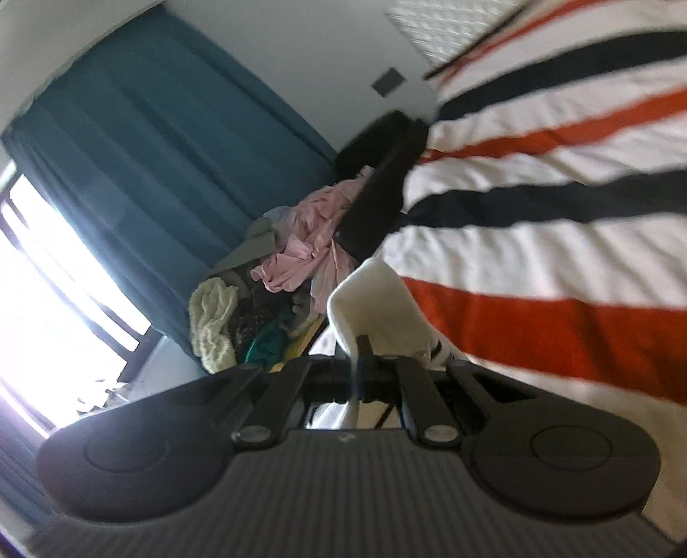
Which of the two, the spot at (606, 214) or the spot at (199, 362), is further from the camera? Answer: The spot at (199, 362).
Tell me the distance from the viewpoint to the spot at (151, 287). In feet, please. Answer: 4.3 ft.
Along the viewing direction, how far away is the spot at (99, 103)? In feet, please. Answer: 3.9 ft.
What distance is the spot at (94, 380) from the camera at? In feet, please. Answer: 3.8 ft.
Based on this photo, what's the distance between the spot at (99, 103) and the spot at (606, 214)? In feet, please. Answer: 7.0 ft.
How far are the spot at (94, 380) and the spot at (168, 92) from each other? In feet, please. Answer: 5.3 ft.
